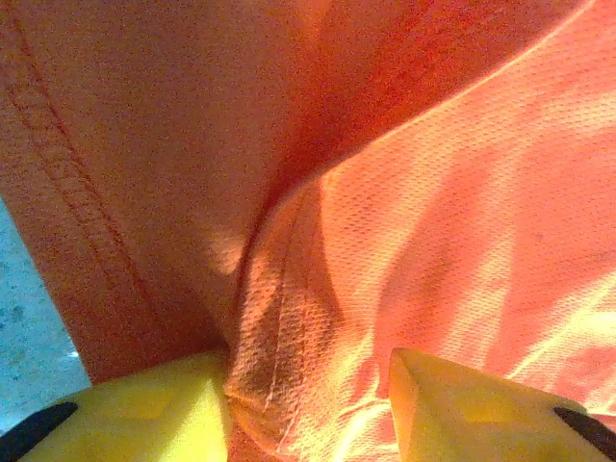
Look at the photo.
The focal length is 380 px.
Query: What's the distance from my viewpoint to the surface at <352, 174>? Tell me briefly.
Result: Somewhere near 8.3 cm.
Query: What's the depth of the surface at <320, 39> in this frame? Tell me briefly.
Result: Roughly 7.3 cm.
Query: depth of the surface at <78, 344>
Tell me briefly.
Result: Around 8.0 cm.
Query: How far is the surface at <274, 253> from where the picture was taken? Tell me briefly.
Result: Maybe 8.3 cm.
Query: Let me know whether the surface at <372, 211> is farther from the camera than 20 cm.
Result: No
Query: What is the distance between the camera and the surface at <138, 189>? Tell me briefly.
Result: It's 7.3 cm away.
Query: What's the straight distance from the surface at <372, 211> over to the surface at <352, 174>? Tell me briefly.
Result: My estimate is 1.0 cm.
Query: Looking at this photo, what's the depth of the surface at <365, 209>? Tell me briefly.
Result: Around 8.6 cm.
